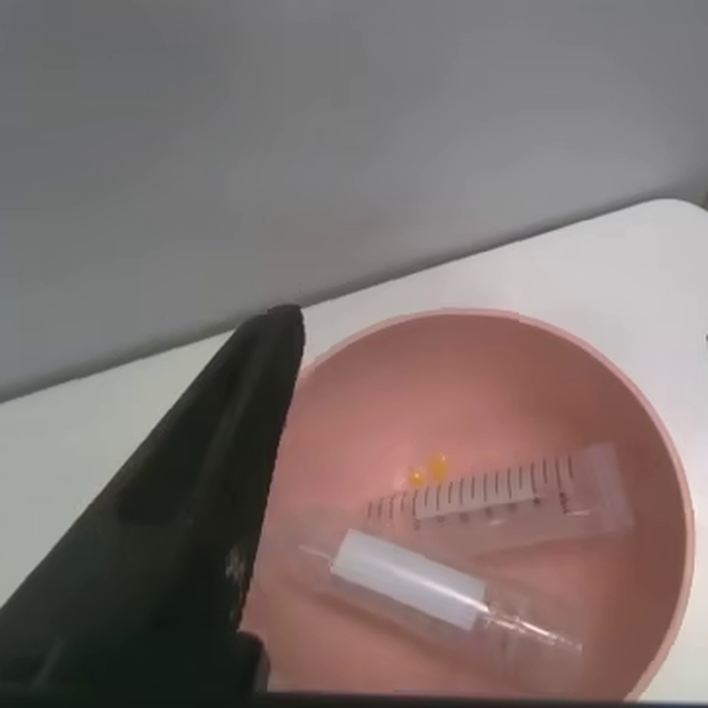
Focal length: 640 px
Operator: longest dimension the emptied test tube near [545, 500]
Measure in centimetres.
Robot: 9.1
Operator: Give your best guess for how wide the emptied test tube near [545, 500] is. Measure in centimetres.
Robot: 3.2
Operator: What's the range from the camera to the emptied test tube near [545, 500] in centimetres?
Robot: 25.7
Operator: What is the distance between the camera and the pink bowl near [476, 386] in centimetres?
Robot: 25.8
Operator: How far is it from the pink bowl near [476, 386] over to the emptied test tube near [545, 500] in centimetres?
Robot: 5.4
